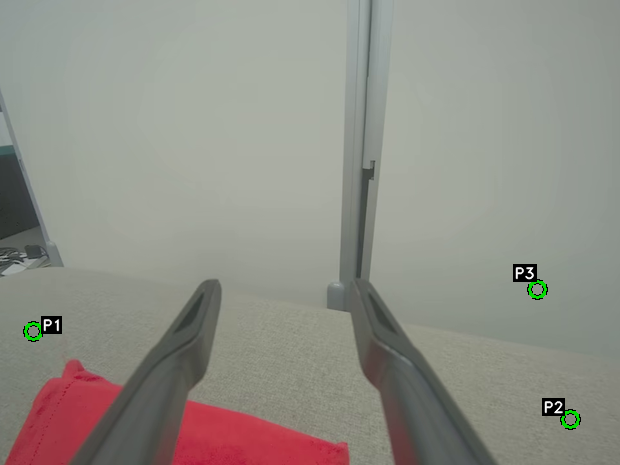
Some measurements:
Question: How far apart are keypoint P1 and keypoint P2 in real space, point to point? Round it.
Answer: 52 centimetres

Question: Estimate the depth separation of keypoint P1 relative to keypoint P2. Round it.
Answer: 8 centimetres

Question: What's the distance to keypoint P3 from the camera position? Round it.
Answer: 58 centimetres

